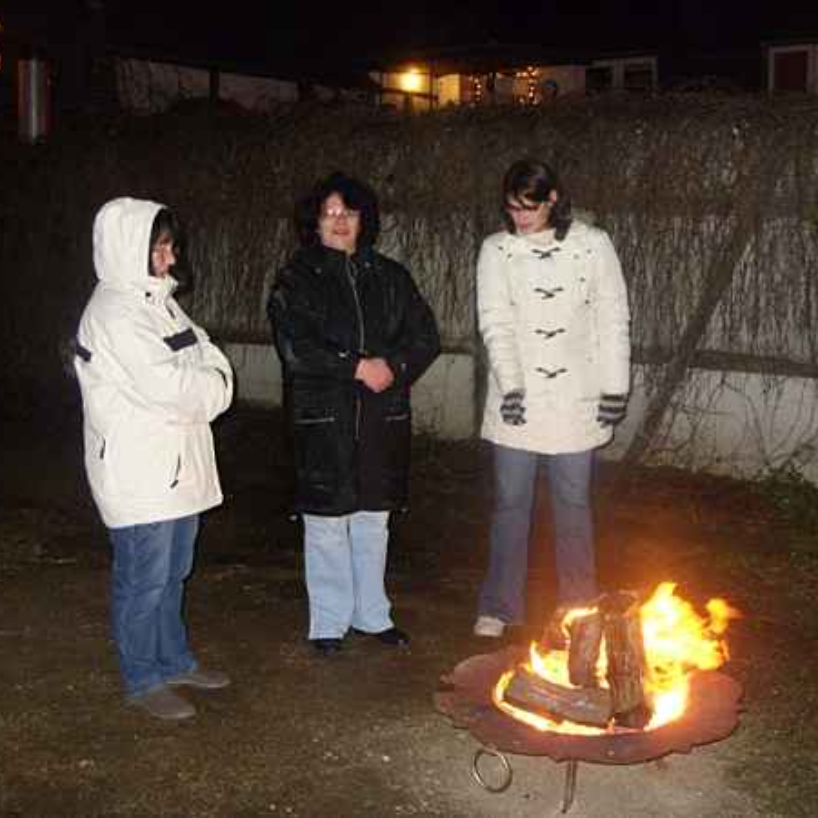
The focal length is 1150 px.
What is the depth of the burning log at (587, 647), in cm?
361.3
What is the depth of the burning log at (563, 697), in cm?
351.8
